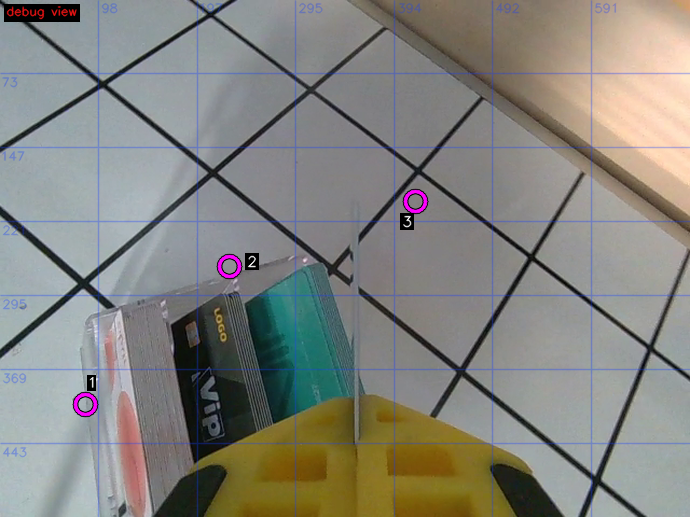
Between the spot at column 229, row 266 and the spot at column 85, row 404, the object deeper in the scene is the spot at column 229, row 266.
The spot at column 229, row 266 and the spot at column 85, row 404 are 102 mm apart.
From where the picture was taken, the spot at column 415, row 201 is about 295 mm away.
